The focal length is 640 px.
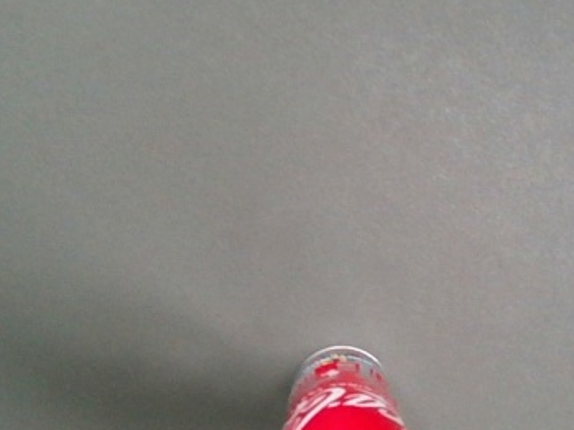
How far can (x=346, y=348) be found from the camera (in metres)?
0.313

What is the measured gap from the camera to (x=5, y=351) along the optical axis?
1.058 ft

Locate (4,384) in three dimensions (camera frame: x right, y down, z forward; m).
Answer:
(-0.138, 0.084, 0.322)

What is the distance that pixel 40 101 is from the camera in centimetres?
32.5

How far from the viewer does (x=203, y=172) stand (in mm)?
321

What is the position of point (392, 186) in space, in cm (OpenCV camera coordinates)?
(5.3, -1.4, 31.7)

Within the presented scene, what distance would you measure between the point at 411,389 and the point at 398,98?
0.484ft

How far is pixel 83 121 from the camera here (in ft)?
1.062

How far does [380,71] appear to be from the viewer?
12.54 inches

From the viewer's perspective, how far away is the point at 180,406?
1.044 feet

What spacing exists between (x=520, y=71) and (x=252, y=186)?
0.147 meters

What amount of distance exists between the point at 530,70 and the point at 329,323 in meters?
0.164

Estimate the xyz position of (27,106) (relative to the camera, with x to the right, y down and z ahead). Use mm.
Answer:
(-124, -51, 325)

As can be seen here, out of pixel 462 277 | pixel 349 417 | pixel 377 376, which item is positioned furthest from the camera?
pixel 462 277

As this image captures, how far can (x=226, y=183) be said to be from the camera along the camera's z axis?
32.0 centimetres

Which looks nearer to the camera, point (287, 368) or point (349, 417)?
point (349, 417)

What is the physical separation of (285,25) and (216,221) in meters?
0.102

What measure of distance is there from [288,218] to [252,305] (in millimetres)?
47

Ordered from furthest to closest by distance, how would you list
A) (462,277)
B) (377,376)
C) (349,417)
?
1. (462,277)
2. (377,376)
3. (349,417)

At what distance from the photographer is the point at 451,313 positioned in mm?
315

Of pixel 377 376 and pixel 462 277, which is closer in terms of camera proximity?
pixel 377 376

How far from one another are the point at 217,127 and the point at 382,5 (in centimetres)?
10.1

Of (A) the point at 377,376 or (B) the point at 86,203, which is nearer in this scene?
(A) the point at 377,376
